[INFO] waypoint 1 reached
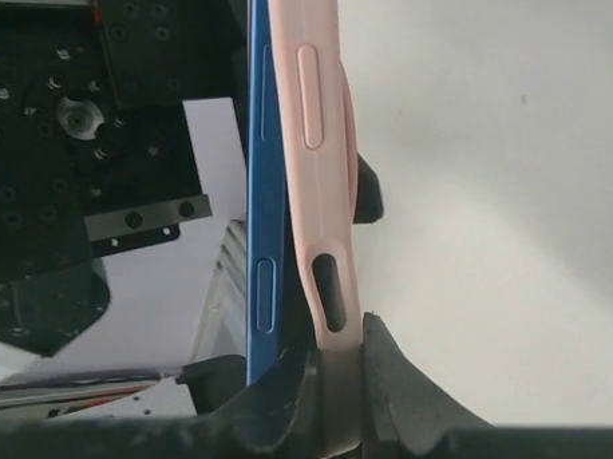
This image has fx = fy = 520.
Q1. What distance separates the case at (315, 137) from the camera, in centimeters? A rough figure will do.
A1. 11

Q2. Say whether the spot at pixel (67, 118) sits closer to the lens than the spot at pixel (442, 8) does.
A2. Yes

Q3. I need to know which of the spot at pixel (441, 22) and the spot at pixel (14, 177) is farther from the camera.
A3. spot at pixel (441, 22)

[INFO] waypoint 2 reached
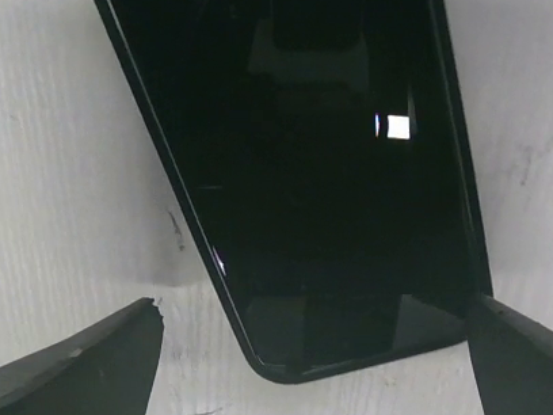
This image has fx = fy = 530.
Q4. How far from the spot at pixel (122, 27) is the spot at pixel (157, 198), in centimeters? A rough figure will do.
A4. 5

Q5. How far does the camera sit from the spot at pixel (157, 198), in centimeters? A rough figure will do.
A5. 16

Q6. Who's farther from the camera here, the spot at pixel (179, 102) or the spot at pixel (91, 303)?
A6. spot at pixel (91, 303)

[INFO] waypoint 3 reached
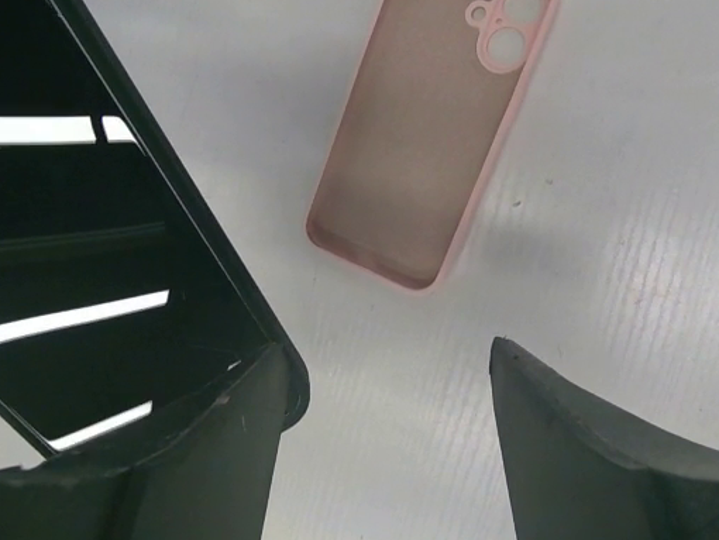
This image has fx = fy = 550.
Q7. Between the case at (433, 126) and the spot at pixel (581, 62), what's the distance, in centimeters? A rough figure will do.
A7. 7

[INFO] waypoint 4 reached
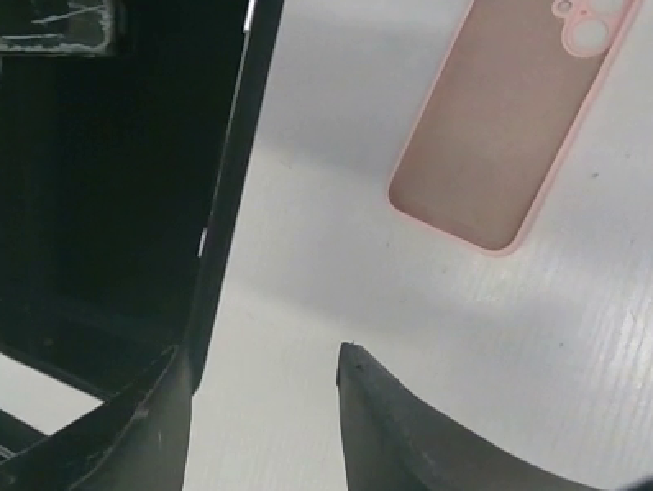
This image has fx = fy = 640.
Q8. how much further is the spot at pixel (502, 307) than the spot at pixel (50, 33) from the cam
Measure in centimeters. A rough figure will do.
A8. 18

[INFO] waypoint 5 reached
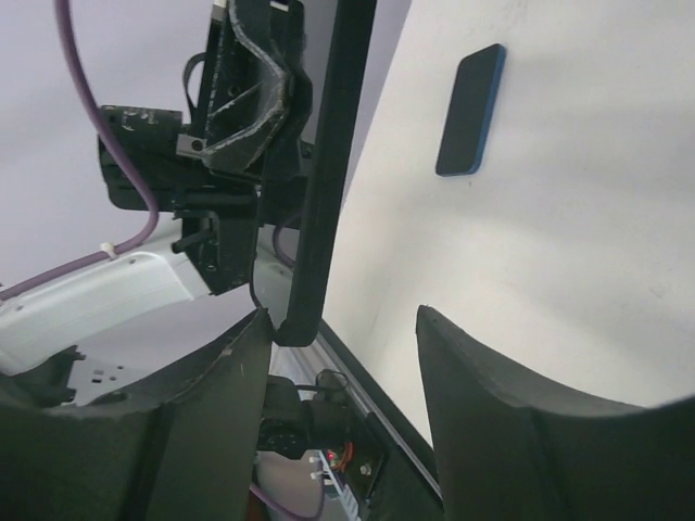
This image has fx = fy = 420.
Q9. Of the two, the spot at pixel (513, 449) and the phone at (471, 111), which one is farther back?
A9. phone at (471, 111)

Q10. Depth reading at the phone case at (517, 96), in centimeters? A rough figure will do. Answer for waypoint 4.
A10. 34

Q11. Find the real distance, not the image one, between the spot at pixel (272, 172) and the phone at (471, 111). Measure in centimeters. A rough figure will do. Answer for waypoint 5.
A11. 37

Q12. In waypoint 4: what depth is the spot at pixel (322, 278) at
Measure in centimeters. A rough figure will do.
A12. 37

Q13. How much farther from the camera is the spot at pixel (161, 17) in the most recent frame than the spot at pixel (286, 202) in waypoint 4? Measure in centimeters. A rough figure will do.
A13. 23

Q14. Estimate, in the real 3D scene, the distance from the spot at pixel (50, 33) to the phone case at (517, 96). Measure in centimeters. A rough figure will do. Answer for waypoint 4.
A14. 25

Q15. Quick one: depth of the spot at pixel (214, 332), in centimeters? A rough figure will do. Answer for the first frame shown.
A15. 78

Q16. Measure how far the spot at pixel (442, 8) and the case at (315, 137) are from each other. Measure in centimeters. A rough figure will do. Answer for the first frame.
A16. 38

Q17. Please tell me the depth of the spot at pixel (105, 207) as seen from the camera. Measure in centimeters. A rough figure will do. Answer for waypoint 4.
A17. 17

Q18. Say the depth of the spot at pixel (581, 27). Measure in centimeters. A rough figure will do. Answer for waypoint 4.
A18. 33

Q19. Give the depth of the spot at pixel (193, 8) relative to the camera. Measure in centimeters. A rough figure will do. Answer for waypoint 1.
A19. 20

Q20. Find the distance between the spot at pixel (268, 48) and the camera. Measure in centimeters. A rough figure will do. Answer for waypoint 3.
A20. 28

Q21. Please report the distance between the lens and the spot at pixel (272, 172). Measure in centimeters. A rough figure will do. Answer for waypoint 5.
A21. 18

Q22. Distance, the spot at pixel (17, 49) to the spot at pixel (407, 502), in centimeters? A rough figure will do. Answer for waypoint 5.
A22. 74

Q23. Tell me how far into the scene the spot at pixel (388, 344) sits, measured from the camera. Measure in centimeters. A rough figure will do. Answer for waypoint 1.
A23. 11

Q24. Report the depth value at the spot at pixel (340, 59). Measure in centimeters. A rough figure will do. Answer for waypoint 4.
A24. 37

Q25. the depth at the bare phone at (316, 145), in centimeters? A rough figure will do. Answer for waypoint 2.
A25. 14

